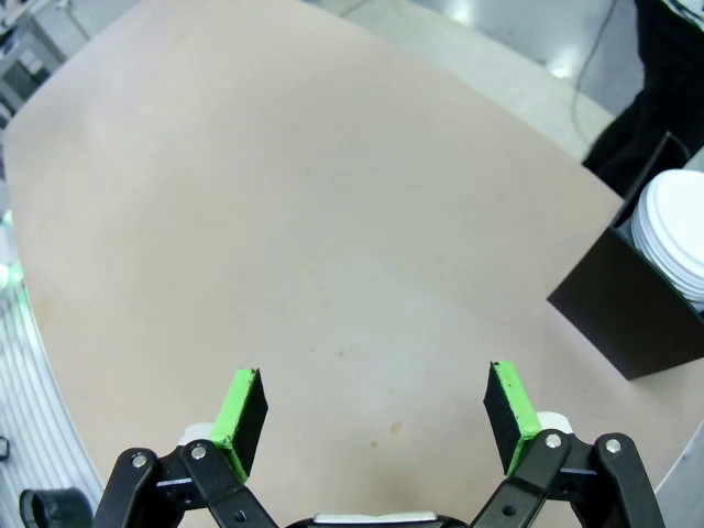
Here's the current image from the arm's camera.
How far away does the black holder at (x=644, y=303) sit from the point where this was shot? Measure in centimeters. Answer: approx. 20.8 centimeters
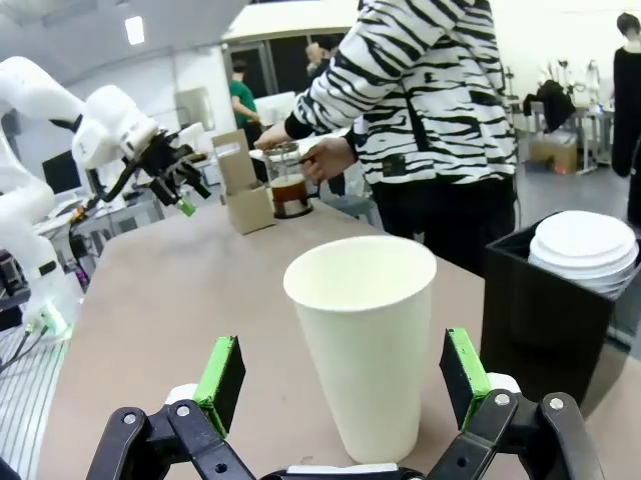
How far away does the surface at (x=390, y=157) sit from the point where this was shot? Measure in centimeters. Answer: approx. 65.8 centimeters
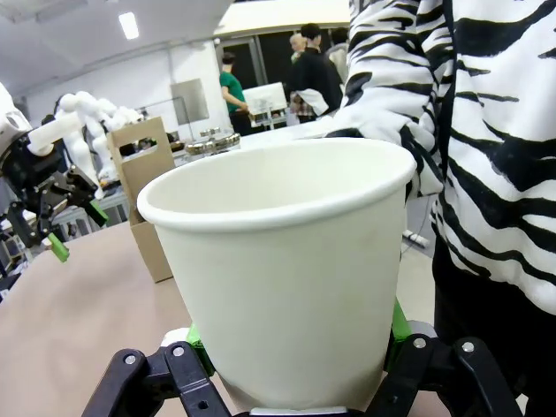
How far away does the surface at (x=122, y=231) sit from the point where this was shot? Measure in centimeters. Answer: approx. 70.7 centimeters
